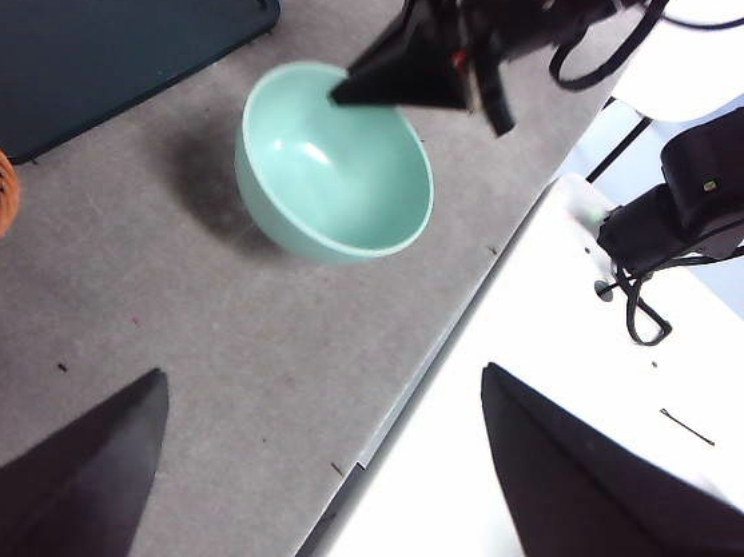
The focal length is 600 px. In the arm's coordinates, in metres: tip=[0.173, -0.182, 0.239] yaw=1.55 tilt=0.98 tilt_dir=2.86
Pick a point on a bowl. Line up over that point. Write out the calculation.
Bowl: at (333, 176)
Where the gripper would land: (167, 530)
Offset right in the picture ~ 0.077 m
Offset up in the picture ~ 0.215 m
Picture right, in the arm's axes = (cos(yaw), sin(yaw)) = (cos(1.55), sin(1.55)) = (0.021, 1.000)
Picture up, in the arm's axes = (-sin(yaw), cos(yaw)) = (-1.000, 0.021)
Move = offset right * picture right + offset up * picture up = 0.077 * (0.021, 1.000) + 0.215 * (-1.000, 0.021) = (-0.213, 0.082) m
Goal = tip + move = (0.173, -0.182) + (-0.213, 0.082) = (-0.040, -0.100) m
Length of the move = sqrt((-0.213)**2 + 0.082**2) = 0.228 m
Lined up to begin with (within 0.02 m)? 0.228 >= 0.02, so no
